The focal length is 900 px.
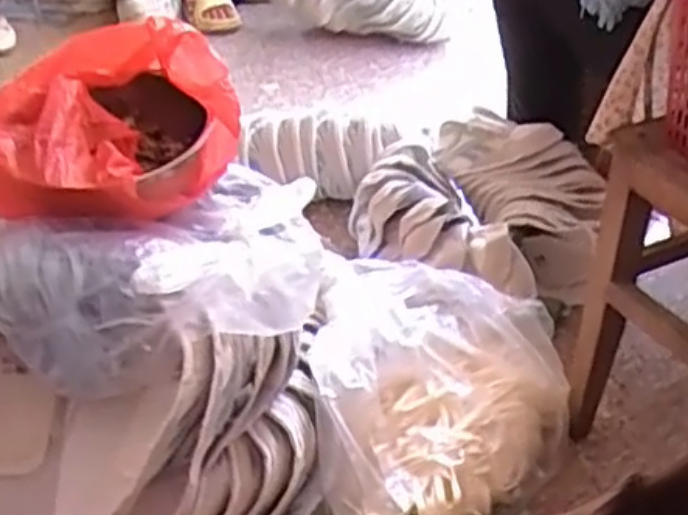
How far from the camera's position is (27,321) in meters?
0.784

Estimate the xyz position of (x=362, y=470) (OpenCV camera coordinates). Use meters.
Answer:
(0.020, 0.220, 0.926)

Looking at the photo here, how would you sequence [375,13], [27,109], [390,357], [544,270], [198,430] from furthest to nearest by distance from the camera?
1. [375,13]
2. [544,270]
3. [390,357]
4. [27,109]
5. [198,430]

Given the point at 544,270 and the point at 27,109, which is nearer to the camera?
the point at 27,109

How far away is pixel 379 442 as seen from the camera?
0.972 metres

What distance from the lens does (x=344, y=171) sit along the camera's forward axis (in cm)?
156.2

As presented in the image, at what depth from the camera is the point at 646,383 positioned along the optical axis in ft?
3.962

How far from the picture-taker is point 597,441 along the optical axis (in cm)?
110.5

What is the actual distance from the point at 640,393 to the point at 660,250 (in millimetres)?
268

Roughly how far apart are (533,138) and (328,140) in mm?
352

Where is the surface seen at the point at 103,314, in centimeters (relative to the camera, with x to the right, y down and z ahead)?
(-21.2, 5.0, 81.5)

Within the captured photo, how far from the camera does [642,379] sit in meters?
1.217

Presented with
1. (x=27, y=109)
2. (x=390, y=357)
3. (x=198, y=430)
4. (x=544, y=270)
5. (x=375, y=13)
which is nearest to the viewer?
(x=198, y=430)

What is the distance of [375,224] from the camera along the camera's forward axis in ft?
4.358

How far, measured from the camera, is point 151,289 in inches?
30.82

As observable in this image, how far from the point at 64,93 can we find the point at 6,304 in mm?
226

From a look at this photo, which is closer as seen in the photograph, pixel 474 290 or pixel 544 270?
pixel 474 290

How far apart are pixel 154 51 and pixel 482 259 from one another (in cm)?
50.1

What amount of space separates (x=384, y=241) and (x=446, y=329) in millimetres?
282

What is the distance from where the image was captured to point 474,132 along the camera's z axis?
4.739 ft

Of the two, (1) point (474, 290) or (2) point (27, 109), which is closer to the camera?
(2) point (27, 109)

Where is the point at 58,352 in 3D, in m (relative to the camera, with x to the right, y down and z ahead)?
(-0.247, 0.083, 0.800)

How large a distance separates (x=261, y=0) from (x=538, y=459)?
161.3 cm
